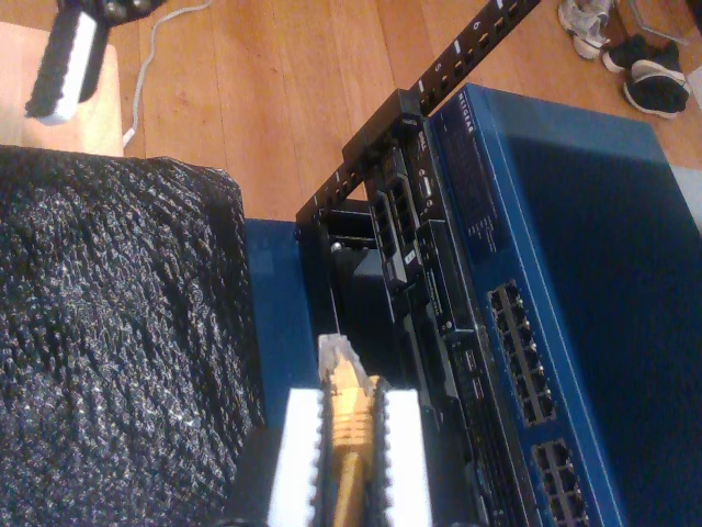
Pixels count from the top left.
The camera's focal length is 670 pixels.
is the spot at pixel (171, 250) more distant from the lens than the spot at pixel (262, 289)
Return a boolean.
false

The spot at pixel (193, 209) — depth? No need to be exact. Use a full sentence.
From the lens, the spot at pixel (193, 209) is about 56 cm away.

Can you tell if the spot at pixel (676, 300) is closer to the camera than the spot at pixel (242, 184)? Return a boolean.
true

